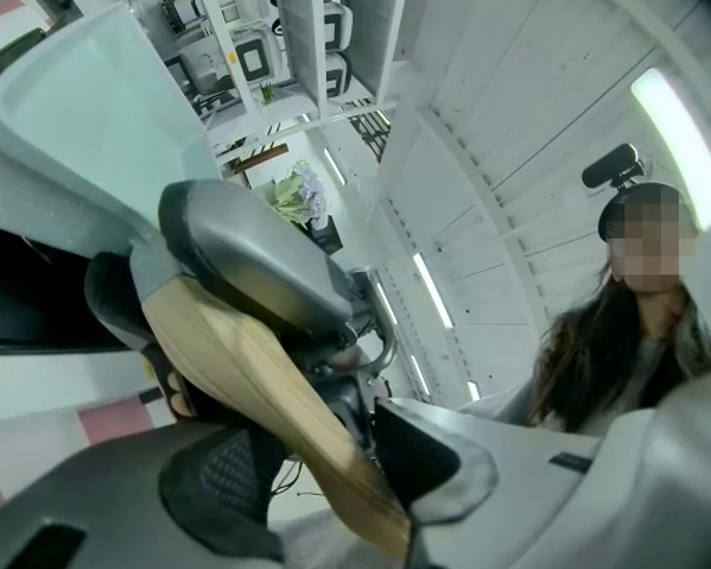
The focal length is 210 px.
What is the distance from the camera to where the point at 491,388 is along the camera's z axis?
3111mm

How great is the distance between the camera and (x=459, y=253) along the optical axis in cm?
287.1

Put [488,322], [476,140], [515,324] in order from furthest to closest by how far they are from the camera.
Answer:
[488,322], [515,324], [476,140]

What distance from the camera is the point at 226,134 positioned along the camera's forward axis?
45.94 inches

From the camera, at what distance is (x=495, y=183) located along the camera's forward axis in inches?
73.83

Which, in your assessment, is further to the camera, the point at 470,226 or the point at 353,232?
the point at 353,232

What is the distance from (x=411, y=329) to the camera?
5137mm

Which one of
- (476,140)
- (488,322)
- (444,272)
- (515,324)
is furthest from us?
(444,272)

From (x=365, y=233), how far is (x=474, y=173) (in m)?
3.190

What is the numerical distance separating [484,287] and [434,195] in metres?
1.434

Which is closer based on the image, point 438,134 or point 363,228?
point 438,134

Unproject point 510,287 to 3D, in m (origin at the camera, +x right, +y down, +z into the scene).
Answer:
(1.787, 0.016, 2.181)

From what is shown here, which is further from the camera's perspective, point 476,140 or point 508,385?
point 508,385

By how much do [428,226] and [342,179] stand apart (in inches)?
106.69

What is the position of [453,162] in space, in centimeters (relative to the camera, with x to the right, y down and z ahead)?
(107.2, -131.6, 205.7)

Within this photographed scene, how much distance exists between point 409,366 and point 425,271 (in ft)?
9.736

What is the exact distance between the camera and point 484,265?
2.483m

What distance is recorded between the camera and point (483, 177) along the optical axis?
6.508 feet

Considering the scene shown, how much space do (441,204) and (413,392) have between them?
457.9cm

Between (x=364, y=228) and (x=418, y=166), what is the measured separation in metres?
2.285

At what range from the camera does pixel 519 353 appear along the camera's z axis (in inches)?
90.84

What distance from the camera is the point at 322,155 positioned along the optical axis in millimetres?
4783

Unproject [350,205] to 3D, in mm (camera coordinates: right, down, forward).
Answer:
(-96, -1894, 4944)
